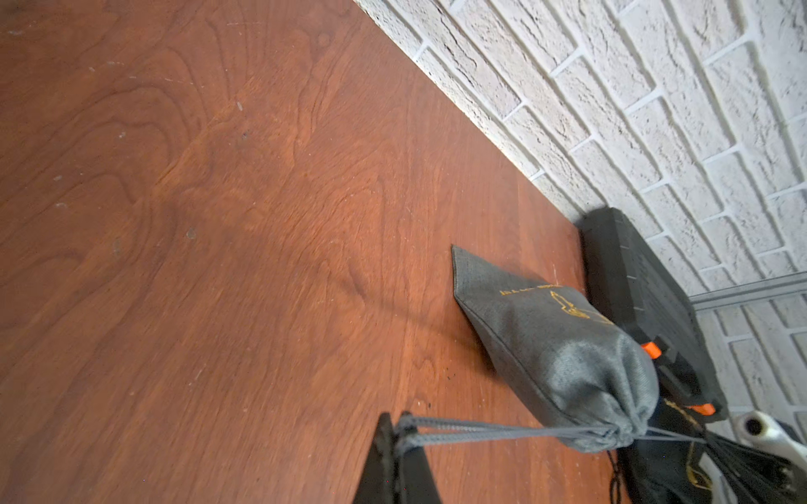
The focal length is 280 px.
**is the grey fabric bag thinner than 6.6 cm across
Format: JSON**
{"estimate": false}

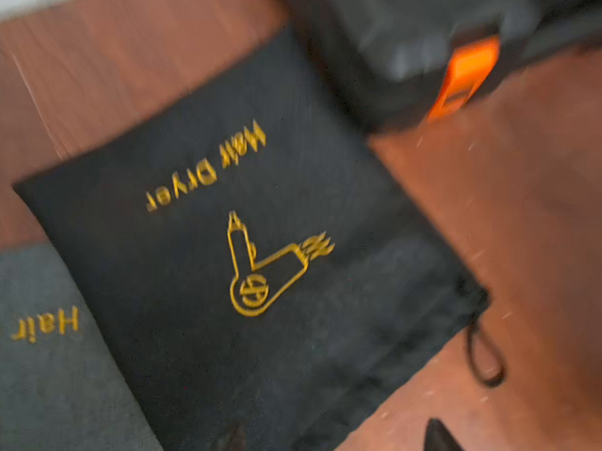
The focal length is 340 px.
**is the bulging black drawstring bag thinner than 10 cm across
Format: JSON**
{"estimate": false}

